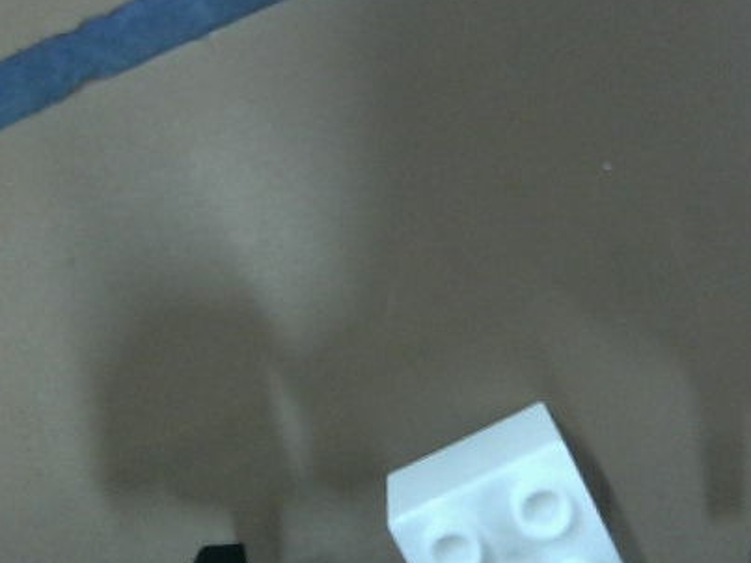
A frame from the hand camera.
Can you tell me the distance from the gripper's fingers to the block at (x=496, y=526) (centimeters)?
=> 1.8 centimeters
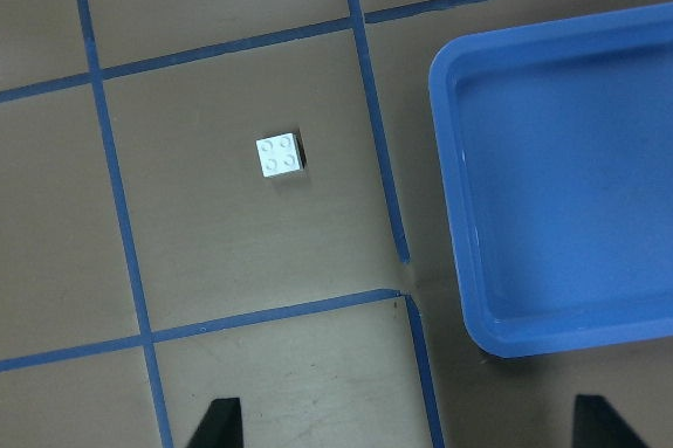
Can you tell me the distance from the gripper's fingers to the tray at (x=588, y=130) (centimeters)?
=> 37.5 centimeters
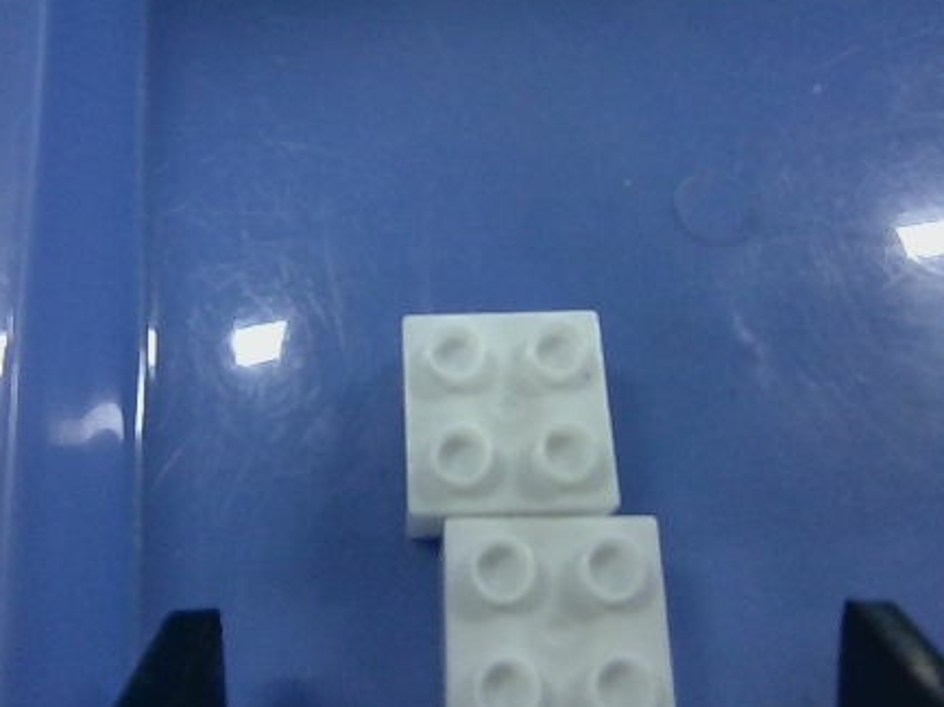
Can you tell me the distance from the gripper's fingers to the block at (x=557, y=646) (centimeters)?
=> 1.9 centimeters
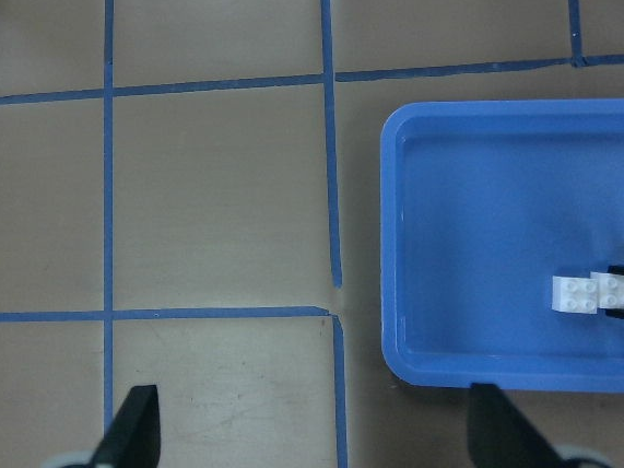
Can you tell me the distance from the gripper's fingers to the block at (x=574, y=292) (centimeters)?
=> 39.9 centimeters
